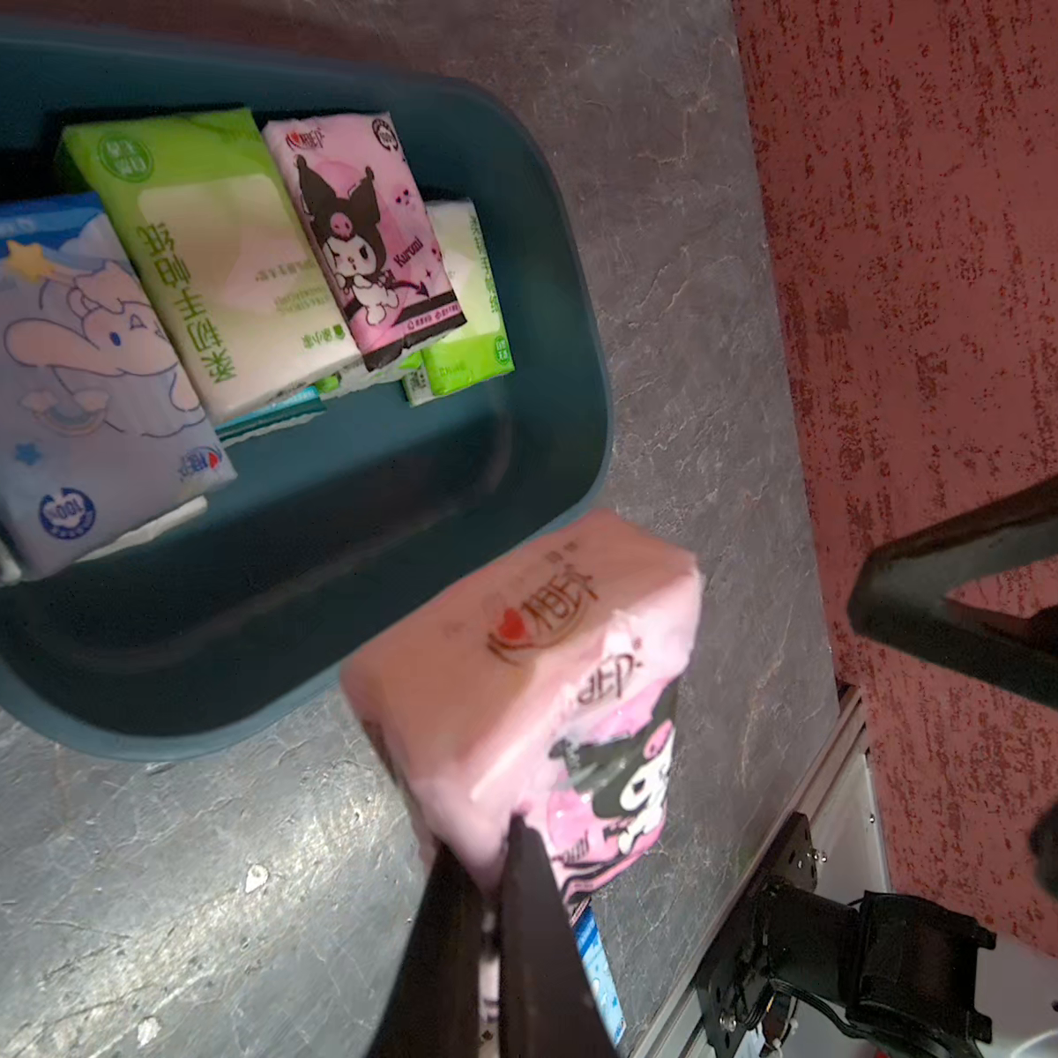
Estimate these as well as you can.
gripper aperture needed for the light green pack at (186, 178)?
0.048 meters
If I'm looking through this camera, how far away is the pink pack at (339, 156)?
0.191 meters
